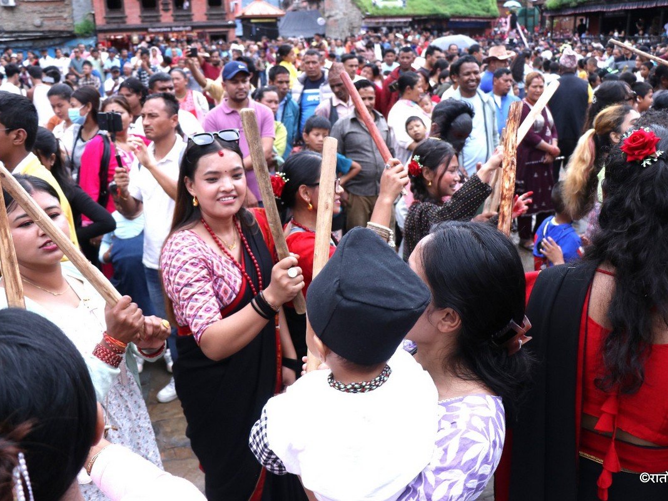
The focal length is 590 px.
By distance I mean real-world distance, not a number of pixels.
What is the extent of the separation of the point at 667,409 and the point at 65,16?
1853 inches

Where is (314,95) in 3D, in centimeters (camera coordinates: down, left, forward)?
(-190, 24, 719)

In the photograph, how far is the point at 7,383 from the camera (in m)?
1.03

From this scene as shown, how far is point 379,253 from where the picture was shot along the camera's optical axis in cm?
137

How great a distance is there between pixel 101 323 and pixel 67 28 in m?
45.6

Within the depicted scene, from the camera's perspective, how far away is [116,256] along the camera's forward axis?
4.27 metres

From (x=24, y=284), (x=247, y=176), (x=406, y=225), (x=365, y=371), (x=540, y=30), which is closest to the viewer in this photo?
(x=365, y=371)

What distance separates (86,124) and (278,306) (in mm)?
3728

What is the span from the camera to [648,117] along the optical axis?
276 centimetres

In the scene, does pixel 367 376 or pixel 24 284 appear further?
pixel 24 284

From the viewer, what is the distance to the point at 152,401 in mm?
4205

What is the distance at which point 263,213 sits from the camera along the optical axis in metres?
2.75

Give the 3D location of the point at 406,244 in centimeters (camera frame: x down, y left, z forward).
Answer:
(-4, -43, 350)

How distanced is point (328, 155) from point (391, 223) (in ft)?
11.6

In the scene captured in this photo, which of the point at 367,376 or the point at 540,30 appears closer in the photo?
the point at 367,376

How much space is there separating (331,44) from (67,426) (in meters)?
27.4

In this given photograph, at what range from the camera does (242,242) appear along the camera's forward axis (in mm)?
2513

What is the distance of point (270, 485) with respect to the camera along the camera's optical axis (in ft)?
8.27

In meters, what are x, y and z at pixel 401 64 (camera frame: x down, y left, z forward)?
(-2.74, -0.99, 8.63)

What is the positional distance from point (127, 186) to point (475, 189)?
2.40 metres

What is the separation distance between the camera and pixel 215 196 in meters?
2.38

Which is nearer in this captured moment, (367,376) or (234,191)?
(367,376)

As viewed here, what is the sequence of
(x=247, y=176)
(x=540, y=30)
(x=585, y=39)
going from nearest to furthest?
(x=247, y=176) < (x=585, y=39) < (x=540, y=30)
